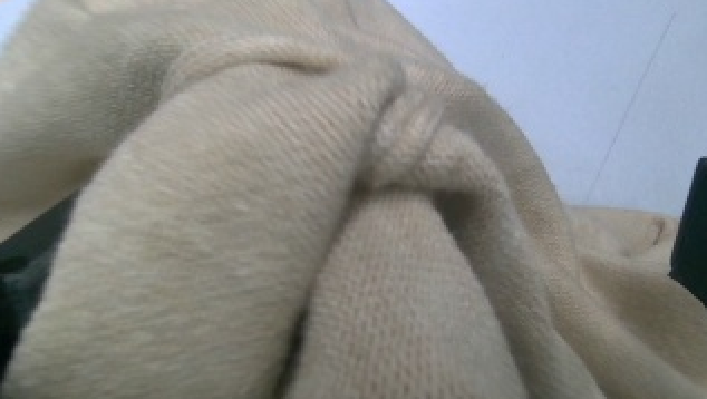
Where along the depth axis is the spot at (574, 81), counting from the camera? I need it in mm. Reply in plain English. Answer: Its depth is about 272 mm.
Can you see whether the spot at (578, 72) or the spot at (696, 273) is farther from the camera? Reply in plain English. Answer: The spot at (578, 72), by depth.
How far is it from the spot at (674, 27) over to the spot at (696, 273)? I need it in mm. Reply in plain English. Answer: I get 287 mm.
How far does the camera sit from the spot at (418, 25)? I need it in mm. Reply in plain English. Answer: Depth: 279 mm.
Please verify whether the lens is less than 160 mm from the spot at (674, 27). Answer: no
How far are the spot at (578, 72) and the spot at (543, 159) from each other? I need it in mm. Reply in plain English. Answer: roughly 72 mm
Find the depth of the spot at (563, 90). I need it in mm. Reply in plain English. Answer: About 268 mm.
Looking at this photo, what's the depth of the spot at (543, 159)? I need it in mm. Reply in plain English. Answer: Approximately 244 mm.
